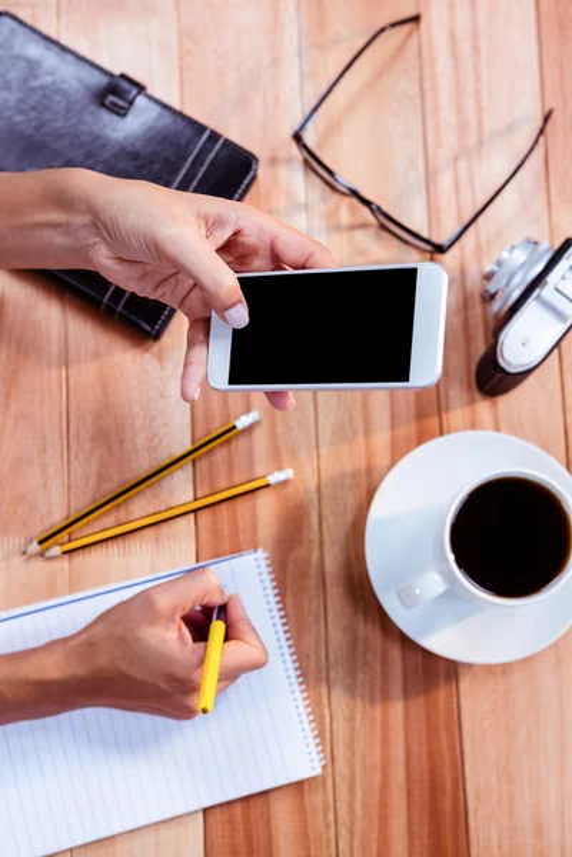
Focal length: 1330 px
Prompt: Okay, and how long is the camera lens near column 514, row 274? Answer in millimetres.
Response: approximately 55mm

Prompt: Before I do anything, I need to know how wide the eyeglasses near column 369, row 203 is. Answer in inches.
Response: approximately 5.4in

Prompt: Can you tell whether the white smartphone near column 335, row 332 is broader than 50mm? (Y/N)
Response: Y

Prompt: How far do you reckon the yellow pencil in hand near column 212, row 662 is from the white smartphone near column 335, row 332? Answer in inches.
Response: approximately 8.3in

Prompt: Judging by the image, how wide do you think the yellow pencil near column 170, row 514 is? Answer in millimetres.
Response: approximately 6mm

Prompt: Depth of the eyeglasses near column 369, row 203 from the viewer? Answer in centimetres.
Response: approximately 91.9cm

